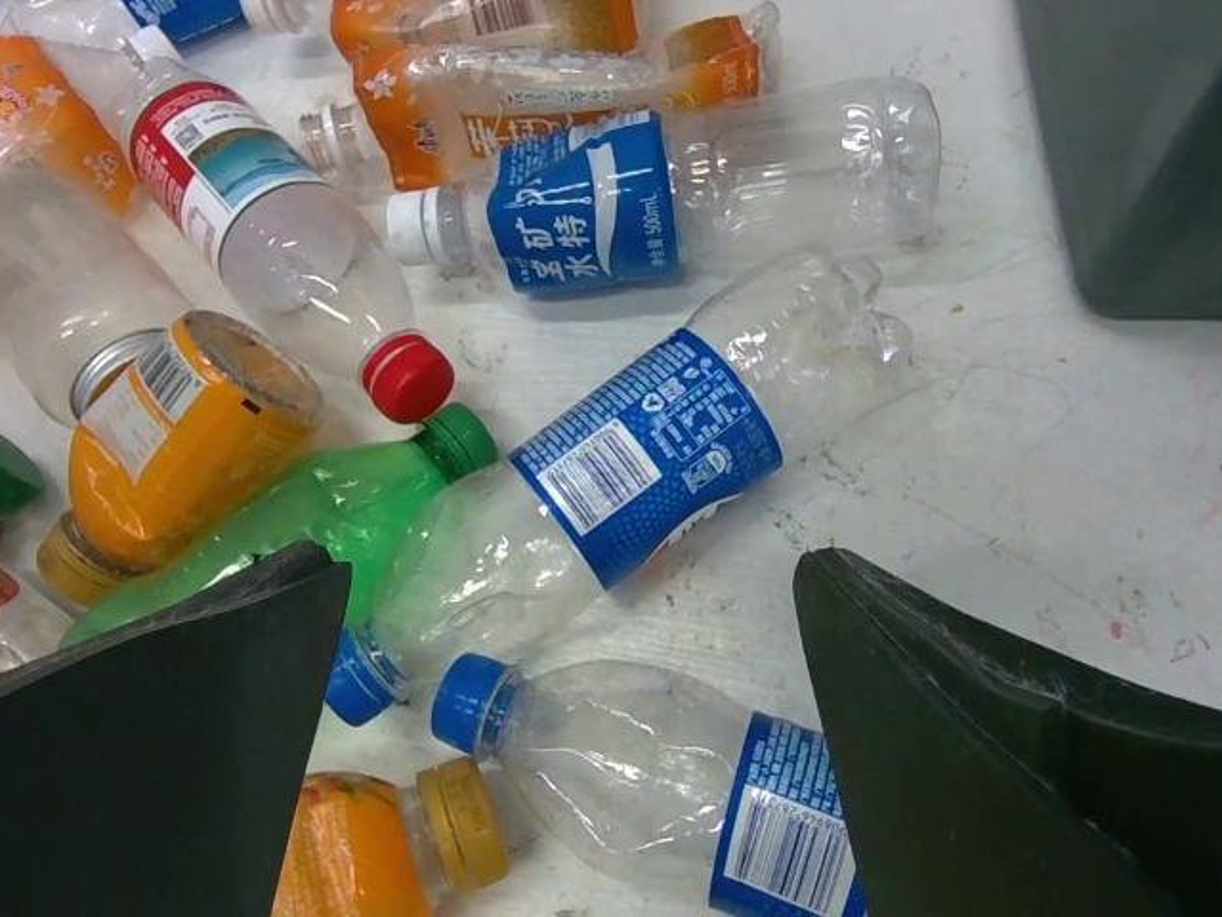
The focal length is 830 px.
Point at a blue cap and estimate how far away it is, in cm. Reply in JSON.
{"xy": [463, 717], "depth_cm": 25.7}
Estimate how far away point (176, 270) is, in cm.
40.4
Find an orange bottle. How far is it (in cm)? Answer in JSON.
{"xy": [199, 421], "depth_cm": 28.3}
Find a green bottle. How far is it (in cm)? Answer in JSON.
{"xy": [344, 501], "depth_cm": 28.6}
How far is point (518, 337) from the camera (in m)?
0.355
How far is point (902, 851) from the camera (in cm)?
10.2
